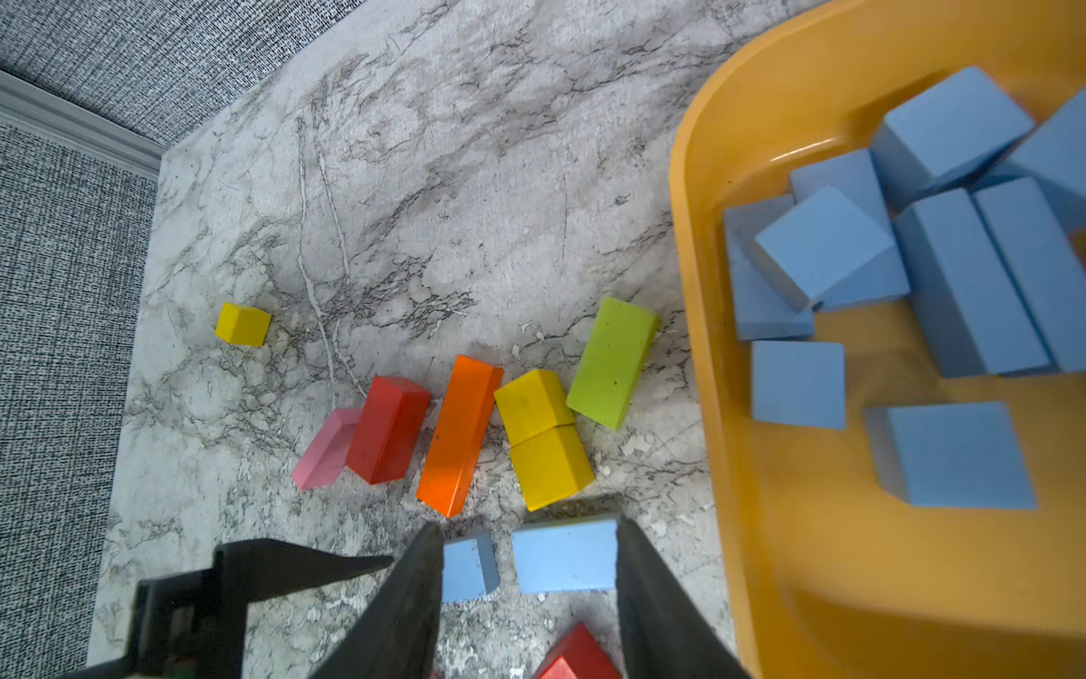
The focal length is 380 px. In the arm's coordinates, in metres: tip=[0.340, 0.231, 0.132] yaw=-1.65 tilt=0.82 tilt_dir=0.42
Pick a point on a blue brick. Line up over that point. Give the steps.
Blue brick: at (797, 371)
Where the gripper would land: (635, 484)
Gap right in the image ≈ 0.072 m
Gap up in the image ≈ 0.048 m
Image right, in the arm's axes = (cos(yaw), sin(yaw)) = (cos(-1.65), sin(-1.65)) = (-0.079, -0.997)
Image up, in the arm's axes = (-sin(yaw), cos(yaw)) = (0.997, -0.079)
Move = gap right × image right + gap up × image up = 0.072 × (-0.079, -0.997) + 0.048 × (0.997, -0.079) = (0.042, -0.076) m
Goal = tip + move = (0.340, 0.231) + (0.042, -0.076) = (0.382, 0.155) m
Distance to move = √(0.042² + (-0.076)²) = 0.087 m
Lined up before moving (within 0.02 m)? 0.087 ≥ 0.02, so no
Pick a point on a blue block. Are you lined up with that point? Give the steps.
Blue block: at (948, 454)
Where the gripper would land: (635, 484)
Gap right in the image ≈ 0.111 m
Gap up in the image ≈ 0.020 m
Image right, in the arm's axes = (cos(yaw), sin(yaw)) = (cos(-1.65), sin(-1.65)) = (-0.079, -0.997)
Image up, in the arm's axes = (-sin(yaw), cos(yaw)) = (0.997, -0.079)
Move = gap right × image right + gap up × image up = 0.111 × (-0.079, -0.997) + 0.020 × (0.997, -0.079) = (0.011, -0.112) m
Goal = tip + move = (0.340, 0.231) + (0.011, -0.112) = (0.351, 0.119) m
Distance to move = √(0.011² + (-0.112)²) = 0.113 m
Lined up (within 0.02 m)? 0.113 ≥ 0.02, so no
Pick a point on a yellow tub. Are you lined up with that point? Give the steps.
Yellow tub: at (877, 588)
Where the gripper would land: (635, 484)
Gap right in the image ≈ 0.093 m
Gap up in the image ≈ -0.030 m
Image right, in the arm's axes = (cos(yaw), sin(yaw)) = (cos(-1.65), sin(-1.65)) = (-0.079, -0.997)
Image up, in the arm's axes = (-sin(yaw), cos(yaw)) = (0.997, -0.079)
Move = gap right × image right + gap up × image up = 0.093 × (-0.079, -0.997) + (-0.030) × (0.997, -0.079) = (-0.037, -0.090) m
Goal = tip + move = (0.340, 0.231) + (-0.037, -0.090) = (0.303, 0.141) m
Distance to move = √((-0.037)² + (-0.090)²) = 0.097 m
Lined up (within 0.02 m)? 0.097 ≥ 0.02, so no
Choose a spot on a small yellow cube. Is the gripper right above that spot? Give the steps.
Small yellow cube: at (243, 321)
Where the gripper would land: (635, 484)
Gap right in the image ≈ -0.348 m
Gap up in the image ≈ 0.115 m
Image right, in the arm's axes = (cos(yaw), sin(yaw)) = (cos(-1.65), sin(-1.65)) = (-0.079, -0.997)
Image up, in the arm's axes = (-sin(yaw), cos(yaw)) = (0.997, -0.079)
Move = gap right × image right + gap up × image up = -0.348 × (-0.079, -0.997) + 0.115 × (0.997, -0.079) = (0.142, 0.338) m
Goal = tip + move = (0.340, 0.231) + (0.142, 0.338) = (0.482, 0.569) m
Distance to move = √(0.142² + 0.338²) = 0.367 m
Lined up (within 0.02 m)? 0.367 ≥ 0.02, so no
